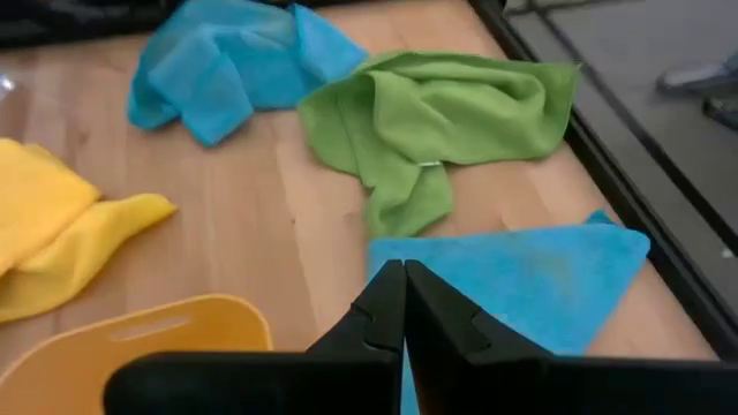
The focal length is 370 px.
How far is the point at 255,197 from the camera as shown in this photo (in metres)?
0.340

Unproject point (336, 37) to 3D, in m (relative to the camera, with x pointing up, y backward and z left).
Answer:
(0.188, -0.408, 0.040)

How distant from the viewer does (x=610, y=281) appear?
11.50 inches

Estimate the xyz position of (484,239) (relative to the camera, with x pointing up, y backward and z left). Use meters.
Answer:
(-0.025, -0.311, -0.094)

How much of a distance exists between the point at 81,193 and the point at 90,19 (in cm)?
24.2

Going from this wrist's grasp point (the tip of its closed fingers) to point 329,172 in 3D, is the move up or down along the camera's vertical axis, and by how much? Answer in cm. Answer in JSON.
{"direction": "up", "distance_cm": 5.3}

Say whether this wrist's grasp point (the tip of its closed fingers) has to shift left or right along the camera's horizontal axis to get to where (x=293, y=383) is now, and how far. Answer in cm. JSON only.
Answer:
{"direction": "left", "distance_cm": 1.8}

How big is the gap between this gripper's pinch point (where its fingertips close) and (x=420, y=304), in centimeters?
2.7

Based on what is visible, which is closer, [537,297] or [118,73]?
[537,297]

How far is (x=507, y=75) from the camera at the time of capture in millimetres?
384

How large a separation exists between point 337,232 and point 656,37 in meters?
2.227

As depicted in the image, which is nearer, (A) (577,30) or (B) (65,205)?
(B) (65,205)

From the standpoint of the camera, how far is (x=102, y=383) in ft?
0.786

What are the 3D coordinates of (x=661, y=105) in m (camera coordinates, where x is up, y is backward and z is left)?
(0.444, -1.584, -1.241)

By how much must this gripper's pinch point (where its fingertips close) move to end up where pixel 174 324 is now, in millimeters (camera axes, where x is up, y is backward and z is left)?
(-53, -118, 132)

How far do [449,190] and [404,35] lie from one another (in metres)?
0.239

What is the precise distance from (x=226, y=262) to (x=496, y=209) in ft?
0.797

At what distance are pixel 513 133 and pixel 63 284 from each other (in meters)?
0.404

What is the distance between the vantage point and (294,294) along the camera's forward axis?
0.298m

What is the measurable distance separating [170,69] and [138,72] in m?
0.037

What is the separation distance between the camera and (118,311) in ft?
0.936

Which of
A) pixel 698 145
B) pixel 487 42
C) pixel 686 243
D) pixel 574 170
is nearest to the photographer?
pixel 686 243

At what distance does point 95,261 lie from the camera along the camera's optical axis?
0.928ft

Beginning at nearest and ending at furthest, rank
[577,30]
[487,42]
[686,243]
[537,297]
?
[537,297] < [686,243] < [487,42] < [577,30]

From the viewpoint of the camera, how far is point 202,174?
350 millimetres

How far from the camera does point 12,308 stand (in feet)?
0.890

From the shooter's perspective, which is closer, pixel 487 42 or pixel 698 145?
pixel 487 42
